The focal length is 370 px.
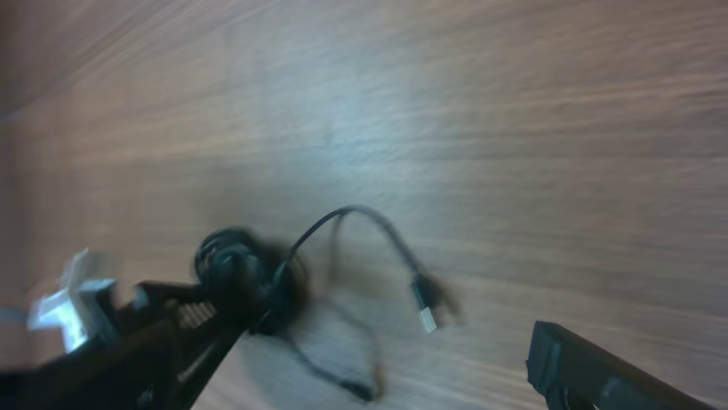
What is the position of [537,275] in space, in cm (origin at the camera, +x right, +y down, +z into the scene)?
(9.0, 3.6, 18.6)

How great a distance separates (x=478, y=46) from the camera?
7.57 inches

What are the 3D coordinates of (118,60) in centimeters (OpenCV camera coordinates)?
(-26.4, -15.6, 39.9)

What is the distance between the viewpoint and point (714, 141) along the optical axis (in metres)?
0.15

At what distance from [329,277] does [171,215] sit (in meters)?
0.20

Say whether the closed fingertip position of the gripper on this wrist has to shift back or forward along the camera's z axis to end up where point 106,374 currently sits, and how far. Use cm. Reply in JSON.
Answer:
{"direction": "back", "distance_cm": 2.8}

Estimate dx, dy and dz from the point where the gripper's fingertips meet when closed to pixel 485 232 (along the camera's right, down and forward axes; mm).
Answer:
(67, -19, 104)

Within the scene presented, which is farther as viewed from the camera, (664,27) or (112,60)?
(112,60)

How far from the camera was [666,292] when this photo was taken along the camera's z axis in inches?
6.22

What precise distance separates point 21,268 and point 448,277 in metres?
0.79

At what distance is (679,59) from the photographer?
0.15 meters

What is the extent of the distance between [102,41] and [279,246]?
0.34m

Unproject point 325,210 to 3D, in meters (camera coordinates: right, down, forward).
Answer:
(-0.024, 0.004, 0.258)

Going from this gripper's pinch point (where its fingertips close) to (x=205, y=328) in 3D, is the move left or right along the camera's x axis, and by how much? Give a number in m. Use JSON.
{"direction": "left", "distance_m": 0.103}

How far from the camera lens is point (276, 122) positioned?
0.28 m

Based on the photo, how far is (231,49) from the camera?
0.30 m

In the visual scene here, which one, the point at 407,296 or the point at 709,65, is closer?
the point at 709,65

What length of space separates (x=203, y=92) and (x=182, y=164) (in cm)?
7.3

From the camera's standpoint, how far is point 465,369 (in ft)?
0.69

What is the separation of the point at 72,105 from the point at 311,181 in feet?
1.37

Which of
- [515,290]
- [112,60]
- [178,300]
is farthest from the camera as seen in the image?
[112,60]

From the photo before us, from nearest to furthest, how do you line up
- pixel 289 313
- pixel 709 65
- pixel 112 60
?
pixel 709 65 → pixel 289 313 → pixel 112 60

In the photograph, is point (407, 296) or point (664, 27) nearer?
point (664, 27)

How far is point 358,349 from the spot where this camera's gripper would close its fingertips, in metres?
0.17

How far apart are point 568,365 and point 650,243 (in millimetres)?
115

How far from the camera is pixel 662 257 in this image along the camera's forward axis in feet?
0.52

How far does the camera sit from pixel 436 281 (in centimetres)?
21.7
